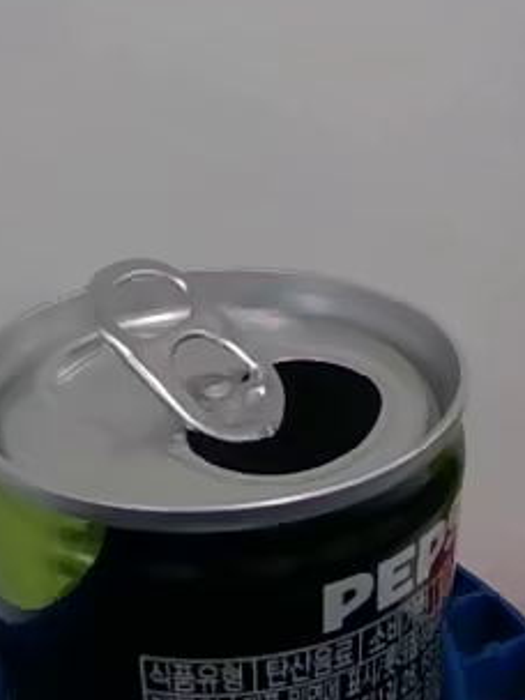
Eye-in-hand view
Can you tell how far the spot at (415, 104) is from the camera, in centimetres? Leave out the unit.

24.6

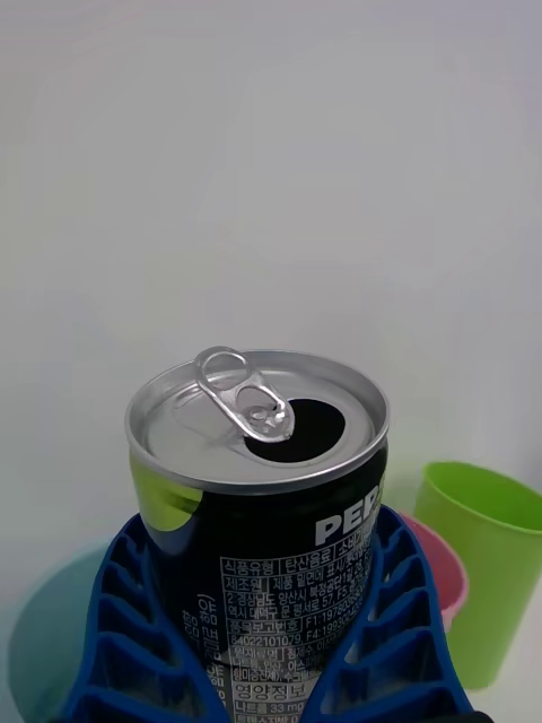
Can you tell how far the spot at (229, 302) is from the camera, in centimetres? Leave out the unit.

37.1

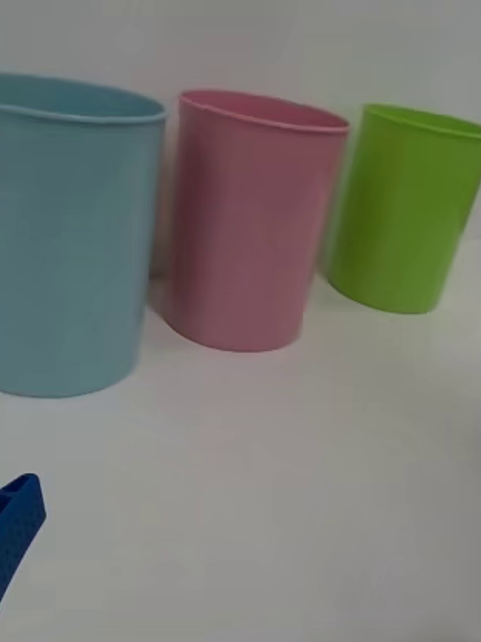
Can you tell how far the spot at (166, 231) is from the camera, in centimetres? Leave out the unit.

67.7

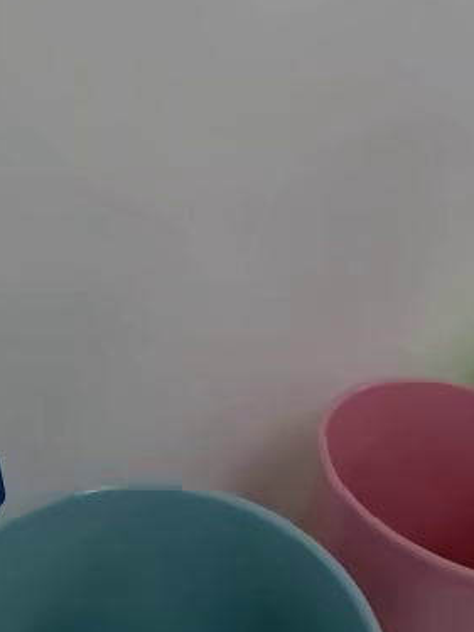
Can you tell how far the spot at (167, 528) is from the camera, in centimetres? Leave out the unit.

29.7

